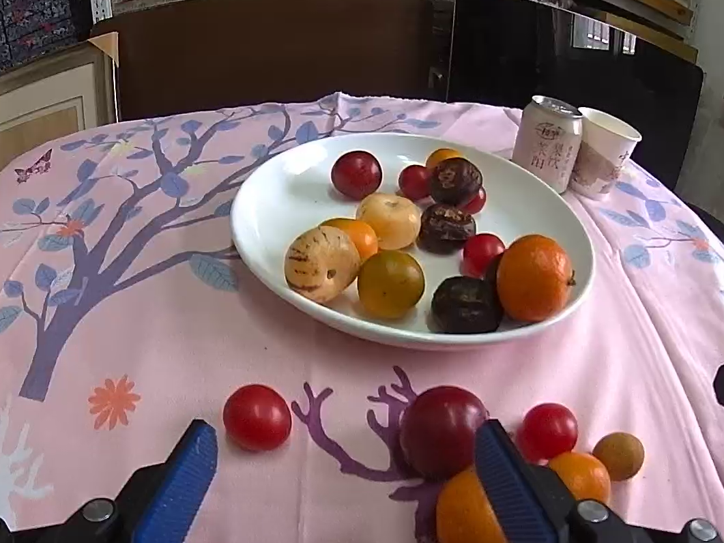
What's the distance to the drink can at (547, 142) from the camera position, in cm? Tell me briefly.
Somewhere near 33.4 cm.

Range to the red tomato at (257, 418), in cm? Answer in a sentence.
I'd estimate 17.3 cm.

Next: the small brown fruit at (619, 456) or the paper cup at (605, 152), which is closer to the camera? Answer in a sentence.
It's the small brown fruit.

What's the minimum gripper opening that fits around the red tomato at (257, 418), in cm? Tell me briefly.
Around 3.1 cm across.

Compare the depth of the dark red plum at (440, 432) and the white plate at (283, 192). Which is farther? Answer in a sentence.
That would be the white plate.

